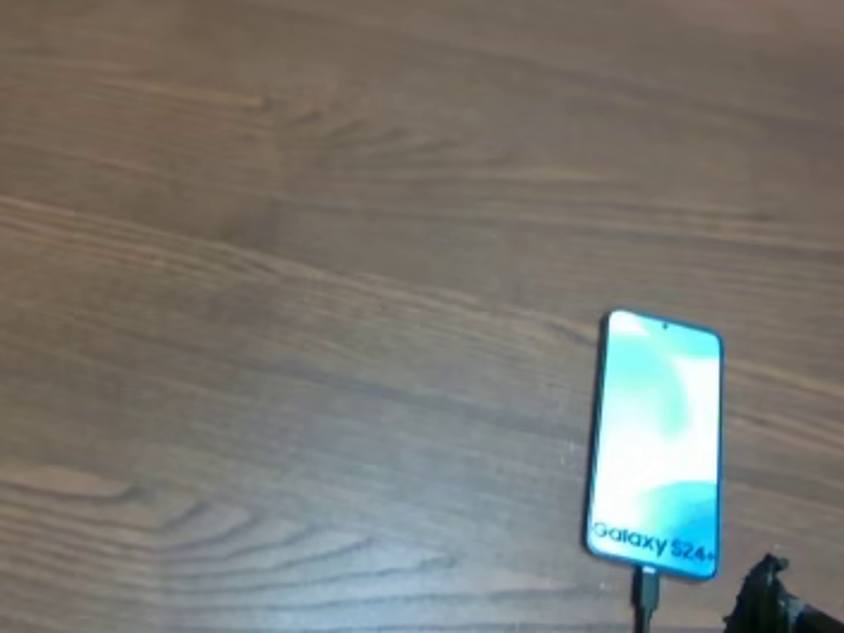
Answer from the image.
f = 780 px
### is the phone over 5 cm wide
Yes

